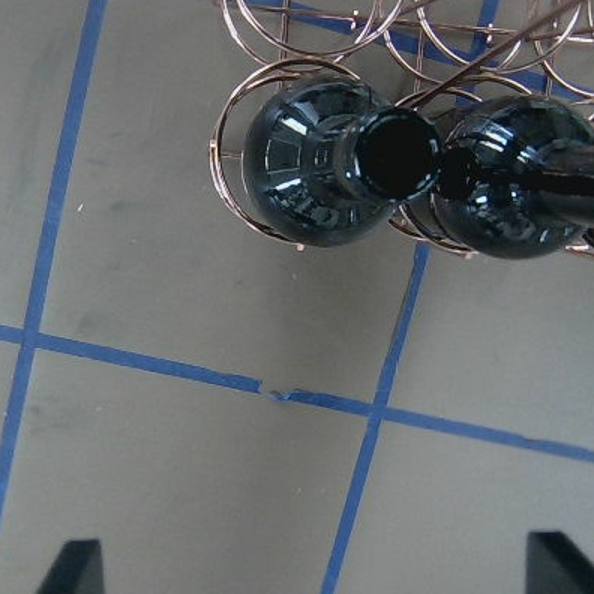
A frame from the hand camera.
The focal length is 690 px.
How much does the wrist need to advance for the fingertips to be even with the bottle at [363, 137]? 0.05 m
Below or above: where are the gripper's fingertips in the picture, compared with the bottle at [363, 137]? Below
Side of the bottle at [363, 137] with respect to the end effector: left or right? Right
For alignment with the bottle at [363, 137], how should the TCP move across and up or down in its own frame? 0.02 m to the right; 0.10 m up
